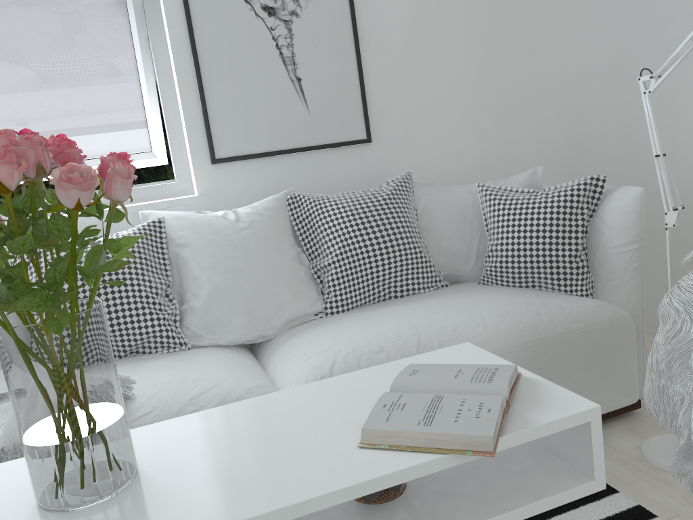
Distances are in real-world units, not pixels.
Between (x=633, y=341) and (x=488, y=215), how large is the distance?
0.64 metres

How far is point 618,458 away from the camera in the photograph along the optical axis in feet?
5.91

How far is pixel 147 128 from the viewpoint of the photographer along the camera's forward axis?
2838 millimetres

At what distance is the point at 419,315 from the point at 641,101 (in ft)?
5.19

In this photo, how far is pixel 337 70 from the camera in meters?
2.62

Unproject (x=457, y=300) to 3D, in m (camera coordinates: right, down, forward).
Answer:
(0.38, 0.14, 2.03)

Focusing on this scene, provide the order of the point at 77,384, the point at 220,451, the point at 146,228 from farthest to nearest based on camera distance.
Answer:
1. the point at 146,228
2. the point at 220,451
3. the point at 77,384

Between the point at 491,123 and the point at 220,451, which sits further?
the point at 491,123

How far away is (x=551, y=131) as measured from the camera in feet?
9.95

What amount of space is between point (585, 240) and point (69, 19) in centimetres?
219

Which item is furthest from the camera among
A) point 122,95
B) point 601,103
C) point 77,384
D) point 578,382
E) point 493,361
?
point 601,103

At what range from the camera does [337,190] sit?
2.70m

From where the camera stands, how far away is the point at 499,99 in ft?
9.55

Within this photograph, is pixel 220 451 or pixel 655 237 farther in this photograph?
pixel 655 237

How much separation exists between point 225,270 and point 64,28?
1.31m

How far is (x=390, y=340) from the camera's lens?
1799 millimetres

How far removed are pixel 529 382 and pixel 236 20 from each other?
6.38ft

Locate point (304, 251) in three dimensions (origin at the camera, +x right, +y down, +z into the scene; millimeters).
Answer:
(-155, -31, 2228)

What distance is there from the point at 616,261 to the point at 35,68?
240 cm

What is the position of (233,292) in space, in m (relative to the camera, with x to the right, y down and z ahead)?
(-0.38, 0.11, 2.01)

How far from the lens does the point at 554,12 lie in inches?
116

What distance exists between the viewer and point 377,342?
1.79 meters
